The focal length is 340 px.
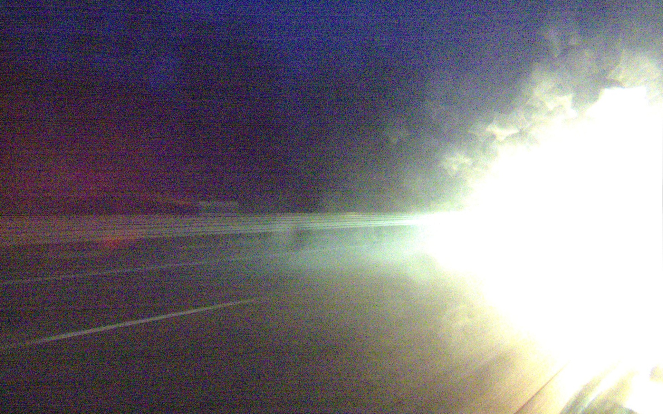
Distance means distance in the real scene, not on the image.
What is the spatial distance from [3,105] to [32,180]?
10.8ft

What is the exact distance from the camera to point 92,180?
17332mm

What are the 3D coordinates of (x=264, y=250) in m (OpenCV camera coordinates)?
(-1.95, 1.42, 10.61)

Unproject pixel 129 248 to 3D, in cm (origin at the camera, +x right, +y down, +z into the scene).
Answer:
(-618, 136, 1070)

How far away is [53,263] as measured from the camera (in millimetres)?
9349

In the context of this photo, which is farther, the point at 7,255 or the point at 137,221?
the point at 137,221

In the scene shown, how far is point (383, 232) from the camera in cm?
1841

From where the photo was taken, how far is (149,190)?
17930 mm

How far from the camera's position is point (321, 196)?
1040 inches

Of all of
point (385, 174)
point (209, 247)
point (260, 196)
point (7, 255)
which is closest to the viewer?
point (7, 255)

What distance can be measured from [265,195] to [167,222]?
11.0 meters

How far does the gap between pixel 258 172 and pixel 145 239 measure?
497 inches

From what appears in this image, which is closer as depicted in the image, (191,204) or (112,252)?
(112,252)

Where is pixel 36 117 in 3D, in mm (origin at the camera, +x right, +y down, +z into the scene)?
(-13645, -3871, 16109)

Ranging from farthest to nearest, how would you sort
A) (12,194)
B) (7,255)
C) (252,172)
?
(252,172)
(12,194)
(7,255)

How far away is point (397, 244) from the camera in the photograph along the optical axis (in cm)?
1285

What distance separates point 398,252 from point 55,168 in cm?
1588

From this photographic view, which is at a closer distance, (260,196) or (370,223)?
(370,223)

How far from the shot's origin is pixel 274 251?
1062 centimetres

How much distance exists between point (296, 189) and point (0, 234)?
49.4 feet

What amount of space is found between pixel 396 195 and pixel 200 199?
1584cm

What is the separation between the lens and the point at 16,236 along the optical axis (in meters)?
8.91

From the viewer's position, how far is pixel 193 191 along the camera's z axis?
759 inches
